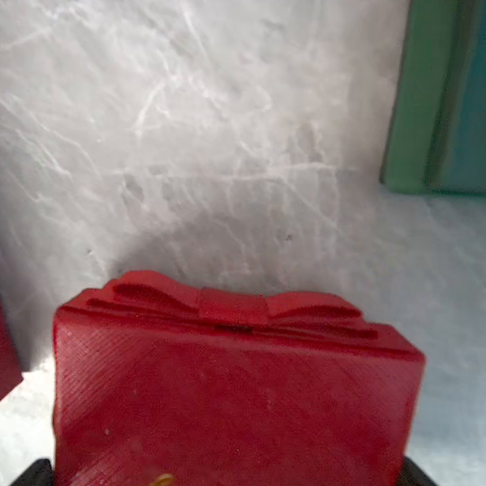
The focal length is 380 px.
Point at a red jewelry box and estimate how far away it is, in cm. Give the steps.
Position in the image: (235, 412)
Endpoints: (57, 440), (405, 443)
Span in the image = √((405 - 57)² + (443 - 440)²) = 348 px
True span ≈ 7.9 cm
Depth = focal length · true span / span in the image = 380 · 7.9 / 348 = 8.6 cm
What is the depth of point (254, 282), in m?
0.113
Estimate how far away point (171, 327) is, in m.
0.084
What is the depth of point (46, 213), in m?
0.112
